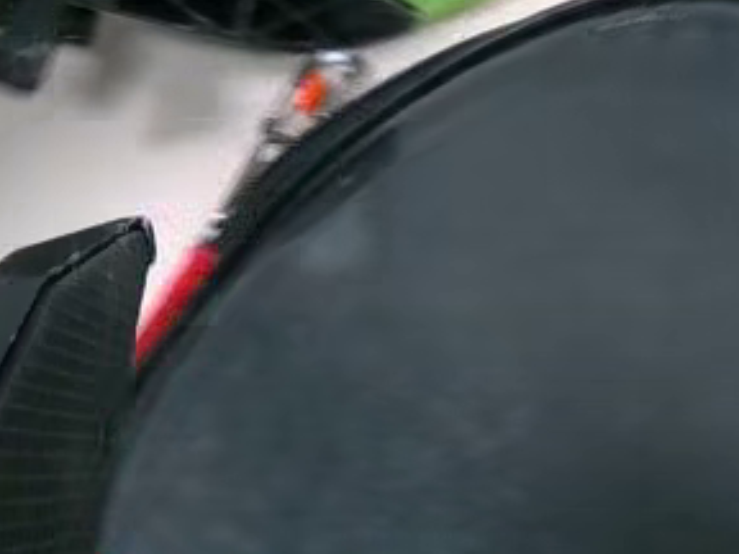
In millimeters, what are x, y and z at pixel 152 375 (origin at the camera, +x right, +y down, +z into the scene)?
(-40, 18, 191)

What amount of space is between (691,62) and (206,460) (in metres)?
0.12

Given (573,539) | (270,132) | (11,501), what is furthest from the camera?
(270,132)

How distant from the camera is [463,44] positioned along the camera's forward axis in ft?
0.72

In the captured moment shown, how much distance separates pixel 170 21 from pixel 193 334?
0.301 feet

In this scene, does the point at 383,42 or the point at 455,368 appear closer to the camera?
the point at 455,368

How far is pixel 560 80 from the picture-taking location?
0.21 m

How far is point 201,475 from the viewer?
0.583 ft

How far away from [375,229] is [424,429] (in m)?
0.04

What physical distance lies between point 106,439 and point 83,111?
187mm

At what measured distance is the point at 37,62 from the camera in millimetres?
216

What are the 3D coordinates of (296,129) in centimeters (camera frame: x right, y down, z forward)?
(-1.7, -3.4, 22.8)

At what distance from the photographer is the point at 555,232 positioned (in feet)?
0.62

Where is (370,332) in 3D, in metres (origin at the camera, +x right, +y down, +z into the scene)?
(0.000, 0.010, 0.187)

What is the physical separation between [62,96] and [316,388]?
13.2 cm

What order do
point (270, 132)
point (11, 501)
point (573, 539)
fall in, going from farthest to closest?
point (270, 132) → point (573, 539) → point (11, 501)

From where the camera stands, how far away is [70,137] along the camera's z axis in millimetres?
260

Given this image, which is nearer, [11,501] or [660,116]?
[11,501]

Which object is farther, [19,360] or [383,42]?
[383,42]

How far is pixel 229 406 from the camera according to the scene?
0.603 ft

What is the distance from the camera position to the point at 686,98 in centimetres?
19.7

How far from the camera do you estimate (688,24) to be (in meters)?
0.20

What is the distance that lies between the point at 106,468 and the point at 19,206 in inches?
6.83
